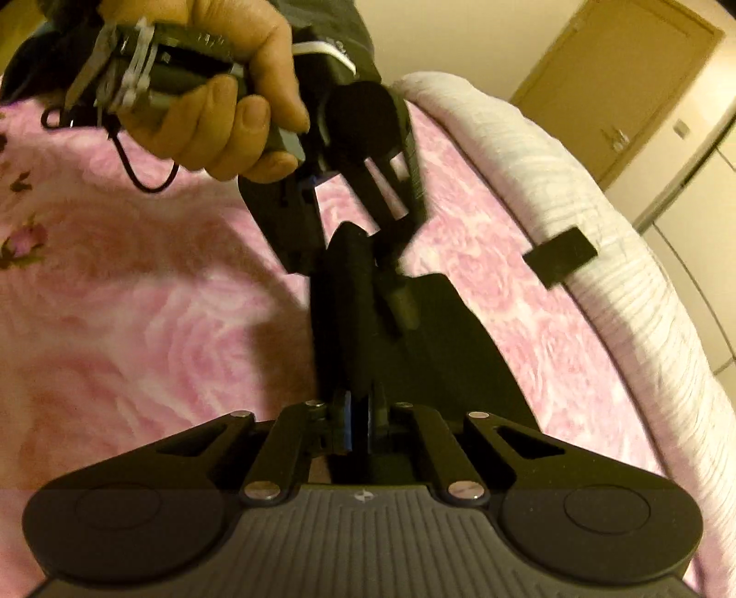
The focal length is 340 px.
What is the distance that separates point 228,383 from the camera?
19.5 centimetres

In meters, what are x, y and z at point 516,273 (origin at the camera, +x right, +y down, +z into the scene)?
(0.231, -0.074, 0.516)

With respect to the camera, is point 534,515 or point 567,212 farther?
point 567,212

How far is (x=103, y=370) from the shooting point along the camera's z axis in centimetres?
15.4

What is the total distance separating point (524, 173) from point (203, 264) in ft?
2.136

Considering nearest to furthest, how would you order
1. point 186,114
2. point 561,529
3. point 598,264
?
point 561,529 → point 186,114 → point 598,264

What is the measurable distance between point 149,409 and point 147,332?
0.052 m

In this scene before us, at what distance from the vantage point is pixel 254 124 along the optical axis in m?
0.133

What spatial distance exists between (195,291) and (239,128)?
130 mm

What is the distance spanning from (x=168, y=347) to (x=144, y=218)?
12.6 cm

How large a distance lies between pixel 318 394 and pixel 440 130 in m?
0.724

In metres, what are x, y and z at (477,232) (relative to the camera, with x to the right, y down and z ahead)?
(0.170, -0.140, 0.526)

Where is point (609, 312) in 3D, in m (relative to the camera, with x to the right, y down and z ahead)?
(0.430, -0.011, 0.517)

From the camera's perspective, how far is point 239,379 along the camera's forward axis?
0.658ft

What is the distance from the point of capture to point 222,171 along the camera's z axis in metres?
0.147

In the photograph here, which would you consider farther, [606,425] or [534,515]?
[606,425]

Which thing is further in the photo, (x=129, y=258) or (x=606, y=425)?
(x=606, y=425)

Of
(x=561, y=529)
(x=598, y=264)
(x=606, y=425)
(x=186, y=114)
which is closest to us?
(x=561, y=529)

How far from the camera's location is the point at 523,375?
0.361 meters

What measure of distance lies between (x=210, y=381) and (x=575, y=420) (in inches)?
15.83

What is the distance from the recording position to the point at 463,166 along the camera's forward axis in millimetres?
668

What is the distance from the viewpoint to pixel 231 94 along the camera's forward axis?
4.82 inches

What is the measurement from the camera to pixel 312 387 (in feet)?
0.729
